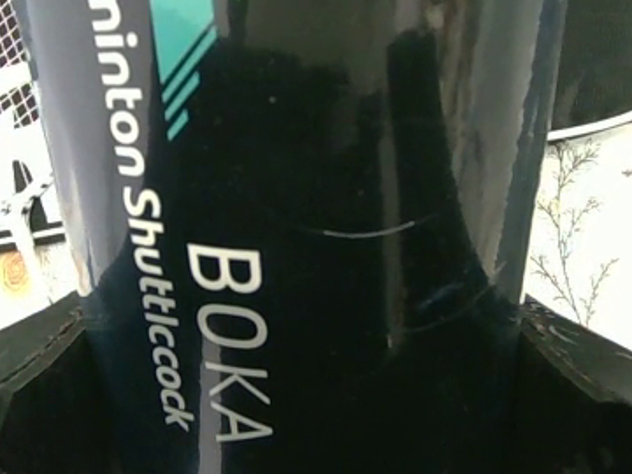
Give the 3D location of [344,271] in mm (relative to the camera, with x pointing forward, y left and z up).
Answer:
(70, -3, -3)

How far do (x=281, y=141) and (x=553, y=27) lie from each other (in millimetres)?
32

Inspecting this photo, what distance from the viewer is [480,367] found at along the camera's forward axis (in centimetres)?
8.6

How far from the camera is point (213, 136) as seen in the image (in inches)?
2.50

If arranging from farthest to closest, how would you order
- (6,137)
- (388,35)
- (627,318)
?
1. (6,137)
2. (627,318)
3. (388,35)

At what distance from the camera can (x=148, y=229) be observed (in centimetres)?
7.1

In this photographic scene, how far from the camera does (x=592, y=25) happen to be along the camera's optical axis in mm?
260

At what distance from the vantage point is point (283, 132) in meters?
0.063

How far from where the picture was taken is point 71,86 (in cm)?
6.7

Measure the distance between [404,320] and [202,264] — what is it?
0.022 m

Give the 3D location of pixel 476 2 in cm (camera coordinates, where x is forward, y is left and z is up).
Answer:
(6.1, -1.5, 2.1)

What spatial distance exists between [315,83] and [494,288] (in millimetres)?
35

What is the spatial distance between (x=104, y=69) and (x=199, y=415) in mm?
41

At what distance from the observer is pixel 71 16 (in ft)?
0.205

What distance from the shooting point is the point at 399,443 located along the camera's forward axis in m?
0.082

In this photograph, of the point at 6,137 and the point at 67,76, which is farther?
the point at 6,137

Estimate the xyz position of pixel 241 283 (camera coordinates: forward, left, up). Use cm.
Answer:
(7.1, 0.8, -0.5)

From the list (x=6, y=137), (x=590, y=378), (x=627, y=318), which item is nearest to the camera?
(x=590, y=378)

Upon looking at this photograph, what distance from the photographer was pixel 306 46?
0.059 m

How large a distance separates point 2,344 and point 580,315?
23.3 cm

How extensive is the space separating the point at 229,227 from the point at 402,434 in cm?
3.3

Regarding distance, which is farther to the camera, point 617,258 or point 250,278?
point 617,258

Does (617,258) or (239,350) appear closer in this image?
(239,350)
